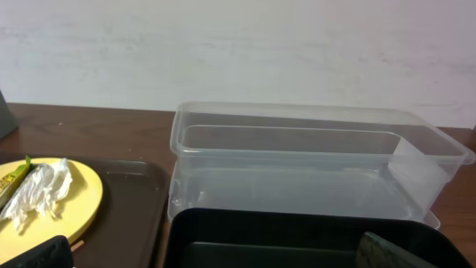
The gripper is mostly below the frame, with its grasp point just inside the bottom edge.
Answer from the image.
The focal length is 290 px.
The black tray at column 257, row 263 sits 21.7 centimetres from the gripper's fingertips.
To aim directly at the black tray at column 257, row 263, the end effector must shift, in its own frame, down.
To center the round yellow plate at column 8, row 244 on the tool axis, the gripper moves 20.6 centimetres to the left and 13.4 centimetres down.
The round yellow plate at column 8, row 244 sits 29.1 centimetres from the gripper's fingertips.
